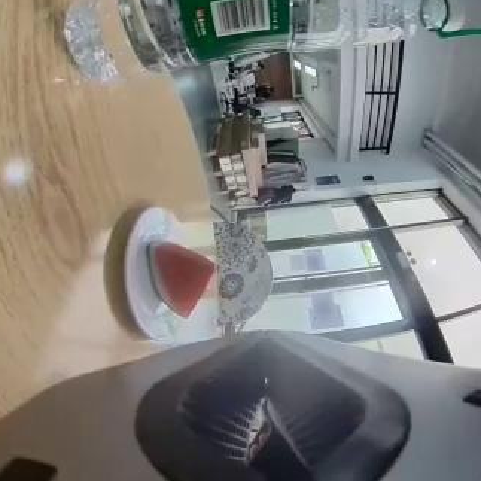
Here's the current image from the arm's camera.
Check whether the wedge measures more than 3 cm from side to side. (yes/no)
Yes.
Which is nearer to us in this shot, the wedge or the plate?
The plate.
